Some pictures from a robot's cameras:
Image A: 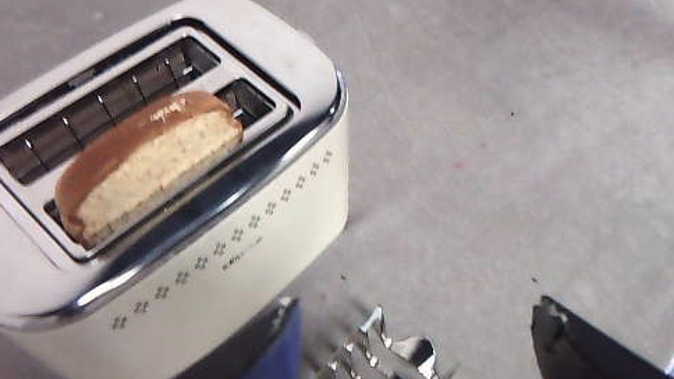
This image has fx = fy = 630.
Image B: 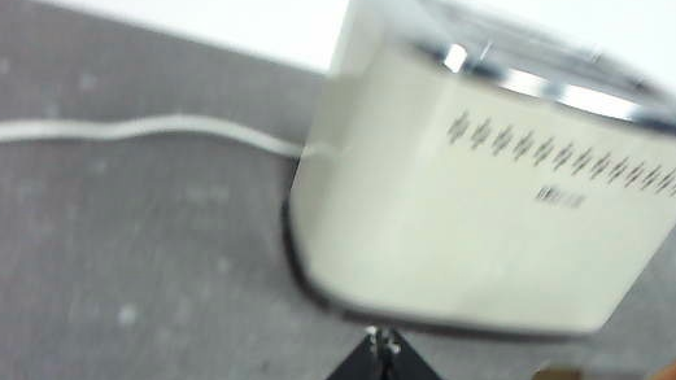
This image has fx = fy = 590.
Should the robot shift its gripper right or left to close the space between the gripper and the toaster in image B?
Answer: right
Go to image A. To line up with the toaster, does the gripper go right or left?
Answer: left
